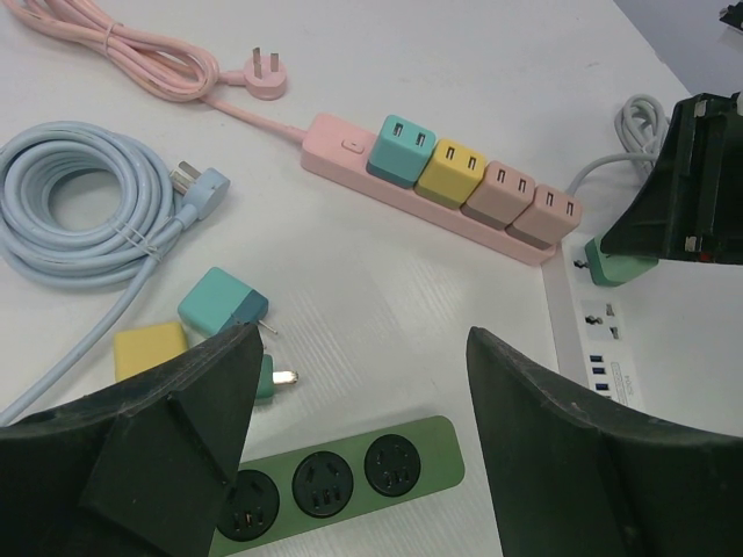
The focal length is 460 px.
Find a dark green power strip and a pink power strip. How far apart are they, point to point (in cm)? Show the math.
Dark green power strip: at (432, 435), depth ~ 29.7 cm
Pink power strip: at (337, 147), depth ~ 36.9 cm
Gap across the image ~ 22.0 cm
Depth gap = 36.9 - 29.7 = 7.2 cm
Straight-line distance = sqrt(gap across the image**2 + depth gap**2) = sqrt(22.0**2 + 7.2**2) = 23.1 cm
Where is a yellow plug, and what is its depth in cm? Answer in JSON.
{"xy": [141, 348], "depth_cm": 27.2}
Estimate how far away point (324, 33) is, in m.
0.454
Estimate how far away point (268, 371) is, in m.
0.273
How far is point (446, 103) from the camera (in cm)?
45.9
